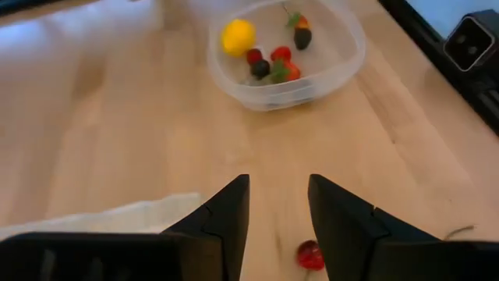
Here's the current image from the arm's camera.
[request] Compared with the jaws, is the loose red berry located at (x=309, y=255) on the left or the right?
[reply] right
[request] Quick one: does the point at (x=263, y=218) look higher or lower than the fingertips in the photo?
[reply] lower
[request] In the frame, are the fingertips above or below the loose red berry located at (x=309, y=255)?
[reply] above
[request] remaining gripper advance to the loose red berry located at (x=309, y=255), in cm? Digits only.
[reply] 6.3
